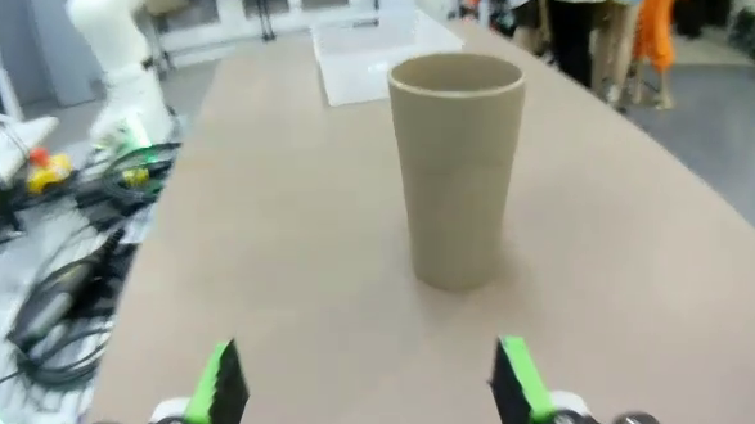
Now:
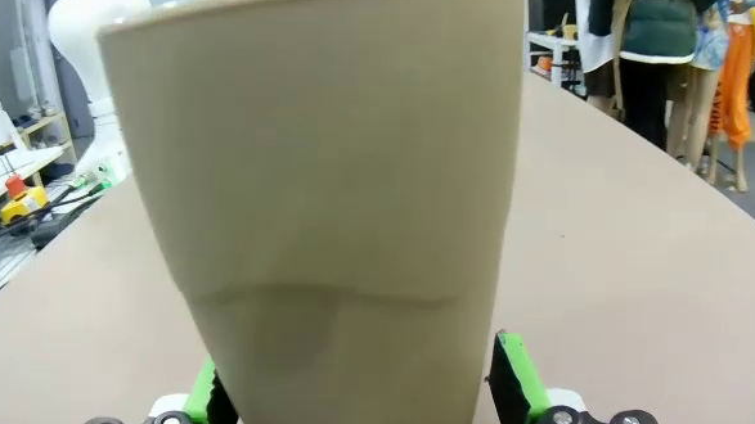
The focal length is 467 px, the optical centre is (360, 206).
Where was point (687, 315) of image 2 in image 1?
[600, 184]
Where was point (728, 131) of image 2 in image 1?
[651, 56]
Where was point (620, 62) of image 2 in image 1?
[546, 1]
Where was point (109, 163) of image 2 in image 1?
[127, 124]
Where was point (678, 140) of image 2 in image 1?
[603, 64]
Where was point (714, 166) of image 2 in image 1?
[639, 86]
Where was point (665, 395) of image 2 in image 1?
[591, 218]
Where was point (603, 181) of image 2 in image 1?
[544, 111]
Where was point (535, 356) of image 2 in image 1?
[523, 205]
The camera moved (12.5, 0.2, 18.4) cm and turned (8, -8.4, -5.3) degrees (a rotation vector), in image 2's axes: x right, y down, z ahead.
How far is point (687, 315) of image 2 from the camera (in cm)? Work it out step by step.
In image 1: (600, 184)
Lens distortion: too large to triangulate
Depth by eye ≈ 20.3 cm
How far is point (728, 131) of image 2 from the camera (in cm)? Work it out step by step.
In image 1: (651, 56)
Lens distortion: too large to triangulate
Depth by eye ≈ 205.0 cm
